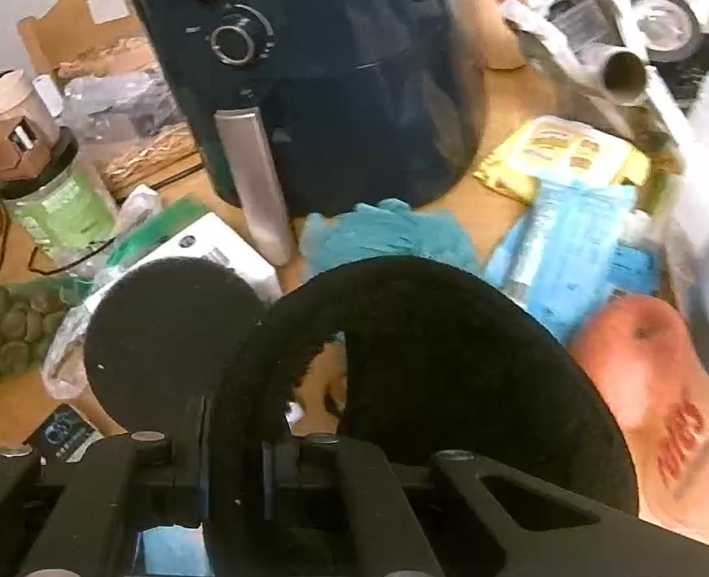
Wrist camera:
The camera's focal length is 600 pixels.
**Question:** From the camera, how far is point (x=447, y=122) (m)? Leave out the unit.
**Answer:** 0.480

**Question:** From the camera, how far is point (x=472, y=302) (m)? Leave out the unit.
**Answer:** 0.138

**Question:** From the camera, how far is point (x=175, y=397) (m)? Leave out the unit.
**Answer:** 0.374

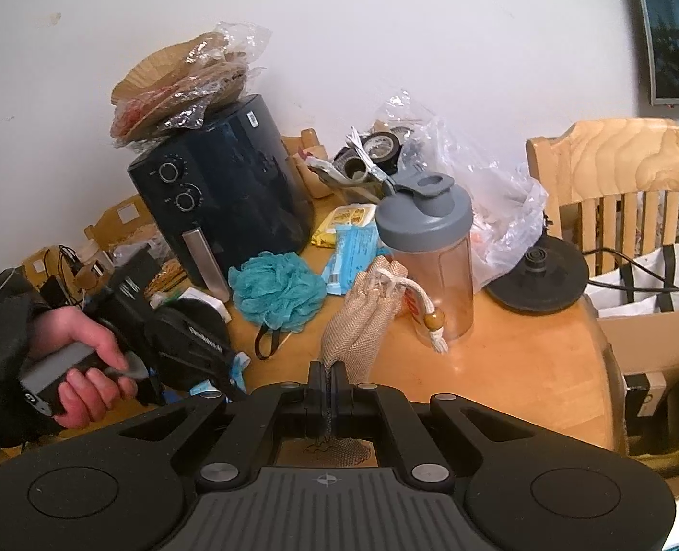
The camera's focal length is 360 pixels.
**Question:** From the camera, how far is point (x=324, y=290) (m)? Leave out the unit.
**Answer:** 0.495

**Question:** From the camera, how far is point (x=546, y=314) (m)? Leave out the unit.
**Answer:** 0.383

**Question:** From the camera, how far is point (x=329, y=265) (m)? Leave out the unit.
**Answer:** 0.581

